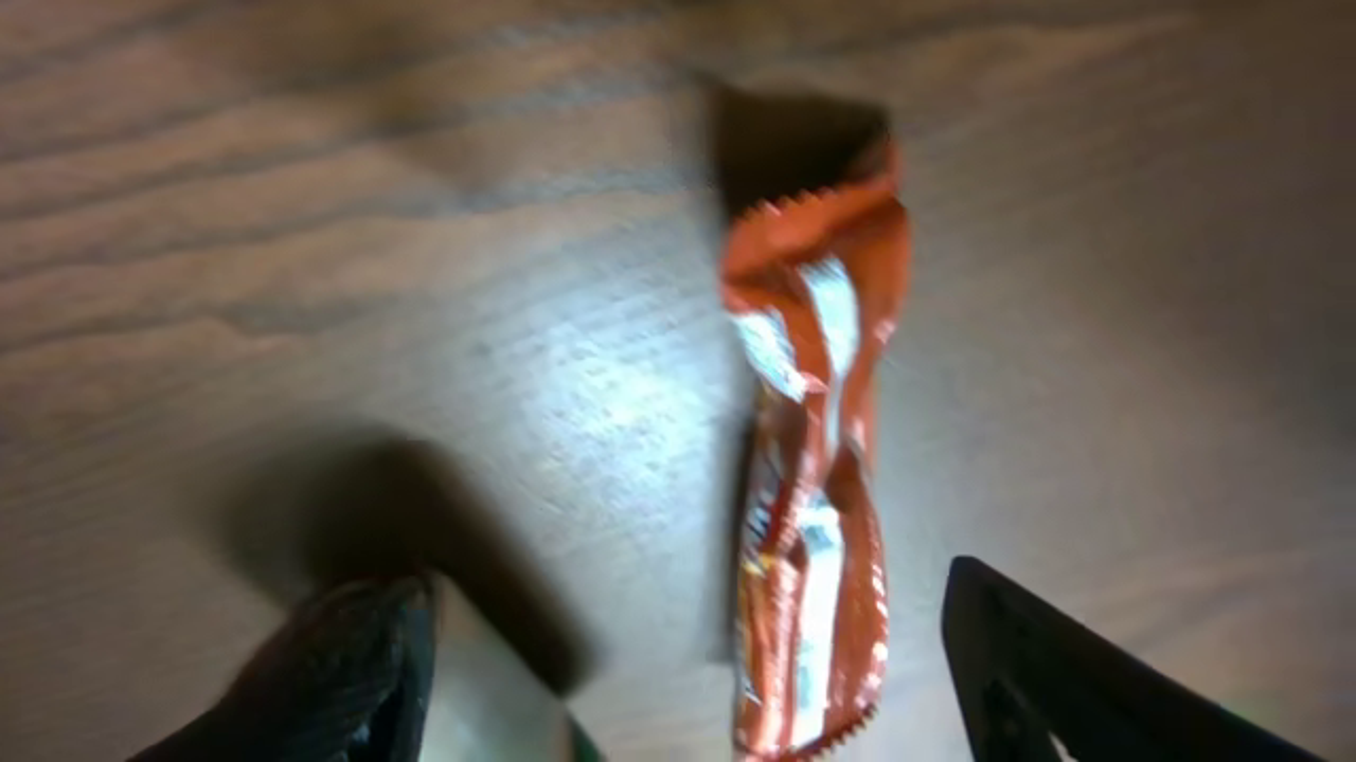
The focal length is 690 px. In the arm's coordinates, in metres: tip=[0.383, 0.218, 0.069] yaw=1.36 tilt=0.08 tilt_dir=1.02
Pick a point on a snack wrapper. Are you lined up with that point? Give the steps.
Snack wrapper: at (816, 252)
Going straight down, the gripper lands at: (647, 380)
Offset right in the picture ~ 0.031 m
Offset up in the picture ~ 0.036 m
Picture right, in the arm's axes = (cos(yaw), sin(yaw)) = (cos(1.36), sin(1.36)) = (0.209, 0.978)
Picture up, in the arm's axes = (-sin(yaw), cos(yaw)) = (-0.978, 0.209)
Move = offset right * picture right + offset up * picture up = 0.031 * (0.209, 0.978) + 0.036 * (-0.978, 0.209) = (-0.029, 0.038) m
New position = tip + move = (0.383, 0.218) + (-0.029, 0.038) = (0.354, 0.256) m
Length of the move = sqrt((-0.029)**2 + 0.038**2) = 0.048 m
Lined up (within 0.02 m)? 0.048 >= 0.02, so no
